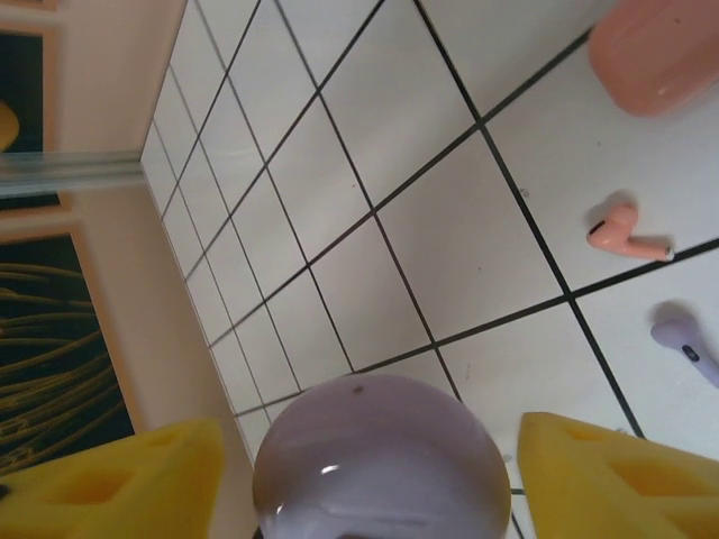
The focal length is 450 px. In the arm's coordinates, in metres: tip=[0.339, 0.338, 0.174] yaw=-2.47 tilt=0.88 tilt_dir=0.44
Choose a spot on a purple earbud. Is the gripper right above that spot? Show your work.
Purple earbud: pixel (677, 334)
Spot straight below the gripper: (369, 437)
Offset right in the picture ≈ 0.018 m
Offset up in the picture ≈ -0.016 m (measured parallel to the ground, though from here the point appears above the landing spot)
Picture right, in the arm's axes = (cos(yaw), sin(yaw)) = (cos(-2.47), sin(-2.47)) = (-0.783, -0.622)
Picture up, in the arm's axes = (-sin(yaw), cos(yaw)) = (0.622, -0.783)
Move = offset right × picture right + offset up × picture up = 0.018 × (-0.783, -0.622) + (-0.016) × (0.622, -0.783) = (-0.024, 0.001) m
New position = tip + move = (0.339, 0.338) + (-0.024, 0.001) = (0.315, 0.339) m
Distance to move = √((-0.024)² + 0.001²) = 0.024 m
Lined up (within 0.02 m)? 0.024 ≥ 0.02, so no
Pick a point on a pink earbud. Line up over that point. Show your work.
Pink earbud: pixel (610, 235)
Spot straight below the gripper: (369, 437)
Offset right in the picture ≈ -0.012 m (measured parallel to the ground, though from here the point appears right of the landing spot)
Offset up in the picture ≈ 0.020 m
Picture right, in the arm's axes = (cos(yaw), sin(yaw)) = (cos(-2.47), sin(-2.47)) = (-0.783, -0.622)
Picture up, in the arm's axes = (-sin(yaw), cos(yaw)) = (0.622, -0.783)
Move = offset right × picture right + offset up × picture up = -0.012 × (-0.783, -0.622) + 0.020 × (0.622, -0.783) = (0.022, -0.008) m
New position = tip + move = (0.339, 0.338) + (0.022, -0.008) = (0.361, 0.330) m
Distance to move = √(0.022² + (-0.008)²) = 0.023 m
Lined up already (within 0.02 m)? 0.023 ≥ 0.02, so no
